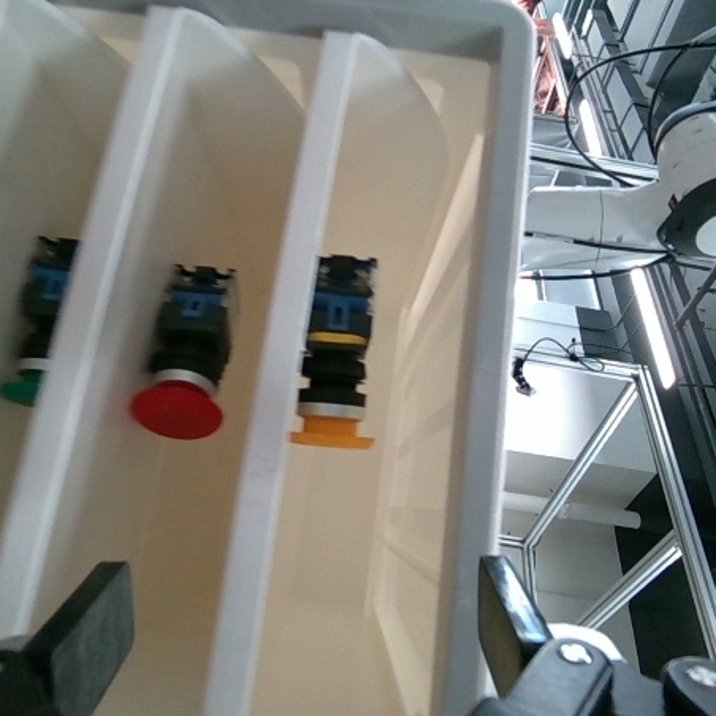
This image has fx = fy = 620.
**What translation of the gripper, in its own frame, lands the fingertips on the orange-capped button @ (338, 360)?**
Right: 0.7 cm; up: 4.8 cm; forward: 8.6 cm.

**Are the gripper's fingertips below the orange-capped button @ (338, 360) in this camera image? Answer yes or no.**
Yes.

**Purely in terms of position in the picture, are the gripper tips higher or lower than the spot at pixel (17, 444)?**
Lower.

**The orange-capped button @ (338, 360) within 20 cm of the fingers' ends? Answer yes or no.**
Yes.

